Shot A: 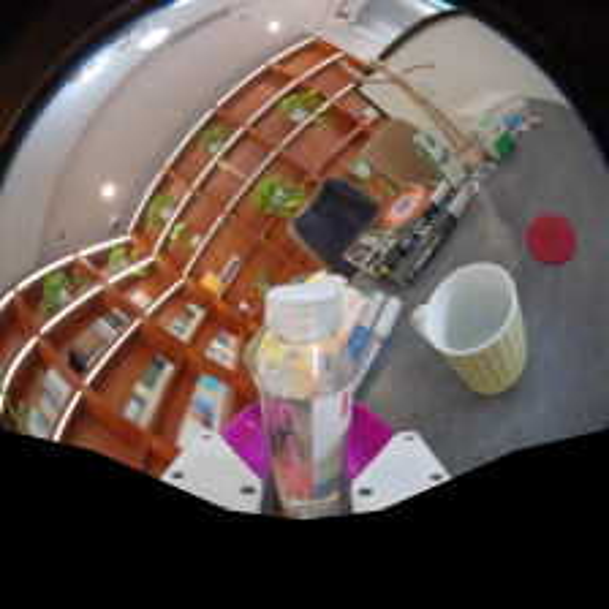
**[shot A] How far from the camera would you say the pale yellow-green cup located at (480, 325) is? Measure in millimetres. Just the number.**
173

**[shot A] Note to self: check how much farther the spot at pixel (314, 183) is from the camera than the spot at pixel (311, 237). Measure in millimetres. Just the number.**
1074

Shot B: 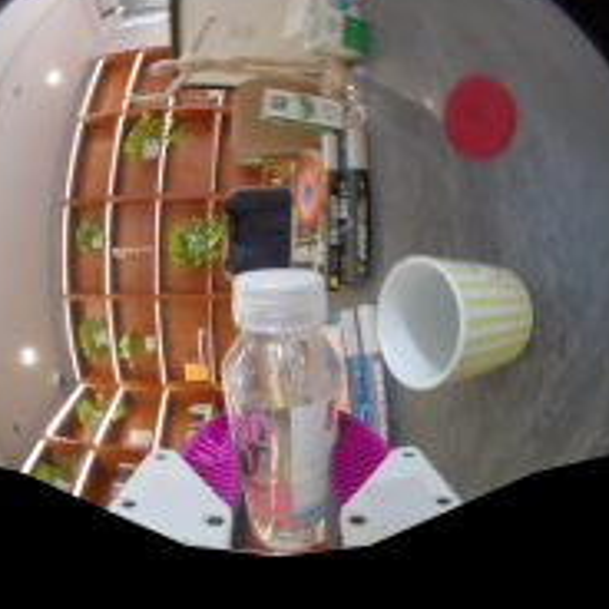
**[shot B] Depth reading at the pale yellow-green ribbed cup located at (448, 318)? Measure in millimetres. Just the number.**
206

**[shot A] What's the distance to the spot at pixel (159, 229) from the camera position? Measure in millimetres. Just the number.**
2050

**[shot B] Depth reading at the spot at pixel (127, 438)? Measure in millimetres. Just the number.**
1654

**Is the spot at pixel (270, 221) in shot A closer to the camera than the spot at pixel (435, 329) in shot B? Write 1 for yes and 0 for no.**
0

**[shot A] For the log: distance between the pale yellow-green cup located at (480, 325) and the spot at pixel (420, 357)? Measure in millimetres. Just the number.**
99

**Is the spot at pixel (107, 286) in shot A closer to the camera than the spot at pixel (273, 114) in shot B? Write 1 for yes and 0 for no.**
0

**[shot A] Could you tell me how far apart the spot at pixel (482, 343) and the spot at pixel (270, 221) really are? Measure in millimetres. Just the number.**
2191

